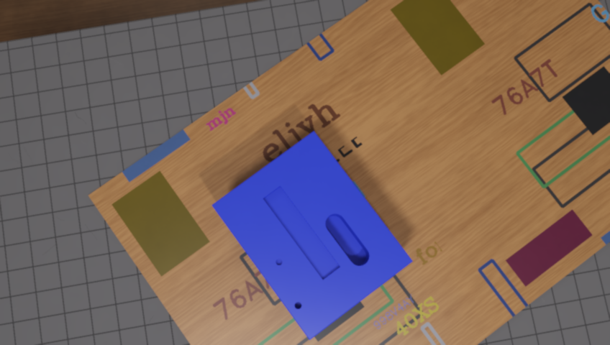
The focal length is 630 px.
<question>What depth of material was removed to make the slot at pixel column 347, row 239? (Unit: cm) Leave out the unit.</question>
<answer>2</answer>
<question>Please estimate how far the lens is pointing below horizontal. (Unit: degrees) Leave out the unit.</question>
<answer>82</answer>
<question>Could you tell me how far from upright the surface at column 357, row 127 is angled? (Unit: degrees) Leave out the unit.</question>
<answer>90</answer>
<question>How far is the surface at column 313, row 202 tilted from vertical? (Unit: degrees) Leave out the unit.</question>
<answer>90</answer>
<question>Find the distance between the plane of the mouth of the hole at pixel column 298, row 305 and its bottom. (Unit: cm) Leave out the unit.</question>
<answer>1</answer>
